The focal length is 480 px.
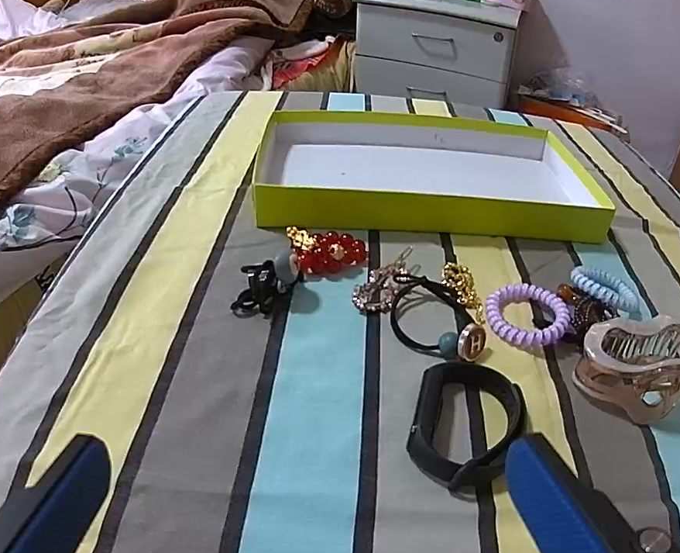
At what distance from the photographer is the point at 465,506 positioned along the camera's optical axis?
0.183 metres

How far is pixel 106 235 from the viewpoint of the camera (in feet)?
1.047

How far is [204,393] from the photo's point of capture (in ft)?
0.727

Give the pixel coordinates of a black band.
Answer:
[465, 423]

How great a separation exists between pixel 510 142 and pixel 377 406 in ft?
1.114

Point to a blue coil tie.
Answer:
(604,288)

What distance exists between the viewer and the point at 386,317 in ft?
0.896

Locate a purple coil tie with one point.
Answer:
(528,314)

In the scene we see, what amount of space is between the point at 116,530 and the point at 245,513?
0.184 feet

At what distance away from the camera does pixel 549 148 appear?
44.1 centimetres

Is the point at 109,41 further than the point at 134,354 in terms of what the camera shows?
Yes

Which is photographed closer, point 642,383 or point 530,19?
point 642,383

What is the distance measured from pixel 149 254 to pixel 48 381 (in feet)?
0.384

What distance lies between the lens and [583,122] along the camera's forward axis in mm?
1222

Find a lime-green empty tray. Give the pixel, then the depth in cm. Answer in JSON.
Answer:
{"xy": [430, 217], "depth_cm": 33.3}

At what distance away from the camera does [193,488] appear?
0.181 m

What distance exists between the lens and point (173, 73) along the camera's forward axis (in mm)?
794

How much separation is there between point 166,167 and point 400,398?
0.980ft

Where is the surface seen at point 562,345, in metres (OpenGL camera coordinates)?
(0.134, -0.040, -0.261)

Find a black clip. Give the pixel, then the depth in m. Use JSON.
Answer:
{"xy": [261, 288], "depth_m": 0.265}

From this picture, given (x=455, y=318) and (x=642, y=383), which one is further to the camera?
(x=455, y=318)

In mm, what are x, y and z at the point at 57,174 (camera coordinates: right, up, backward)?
(-351, 133, -512)

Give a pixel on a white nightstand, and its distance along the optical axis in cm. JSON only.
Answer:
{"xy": [434, 43], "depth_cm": 104.1}
